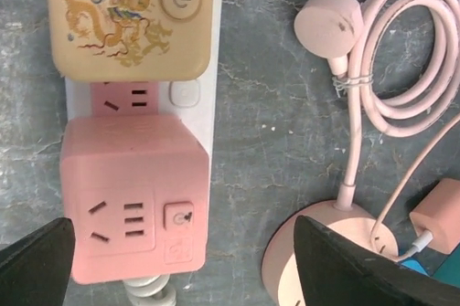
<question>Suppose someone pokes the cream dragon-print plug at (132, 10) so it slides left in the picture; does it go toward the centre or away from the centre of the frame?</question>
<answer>Away from the centre.</answer>
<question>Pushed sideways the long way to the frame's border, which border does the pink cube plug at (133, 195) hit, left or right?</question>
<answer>Right.</answer>
